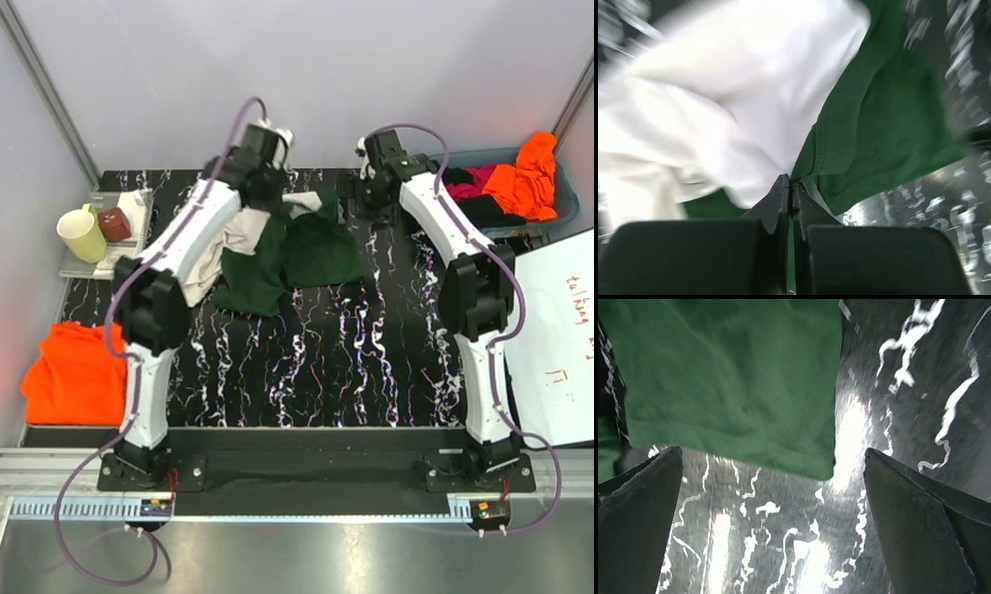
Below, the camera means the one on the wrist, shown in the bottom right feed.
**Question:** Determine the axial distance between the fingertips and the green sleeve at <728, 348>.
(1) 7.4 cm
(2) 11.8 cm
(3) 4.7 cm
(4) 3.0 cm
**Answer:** 2

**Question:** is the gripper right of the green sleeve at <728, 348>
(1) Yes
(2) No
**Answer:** 1

